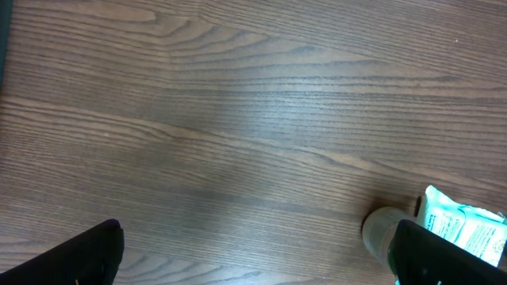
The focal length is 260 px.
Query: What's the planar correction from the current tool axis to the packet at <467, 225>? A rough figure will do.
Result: Right 0.26 metres, down 0.15 metres
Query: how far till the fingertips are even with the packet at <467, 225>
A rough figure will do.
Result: 0.17 metres
